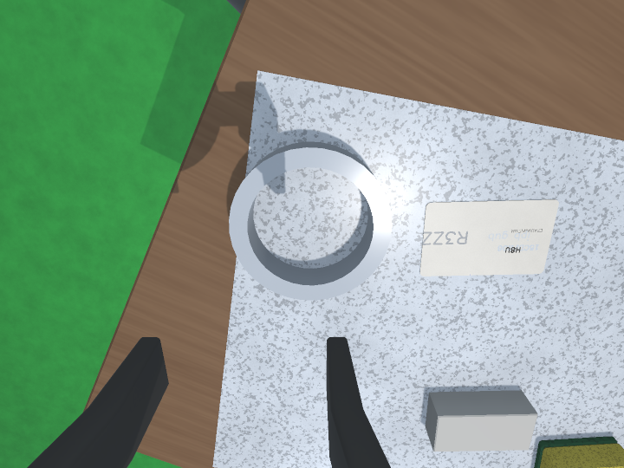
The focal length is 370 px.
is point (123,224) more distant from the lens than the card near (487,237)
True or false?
true
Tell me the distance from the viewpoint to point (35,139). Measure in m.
approximately 1.038m
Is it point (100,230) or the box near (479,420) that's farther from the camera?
point (100,230)
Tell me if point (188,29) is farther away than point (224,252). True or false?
true
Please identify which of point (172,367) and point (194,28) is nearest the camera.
point (172,367)
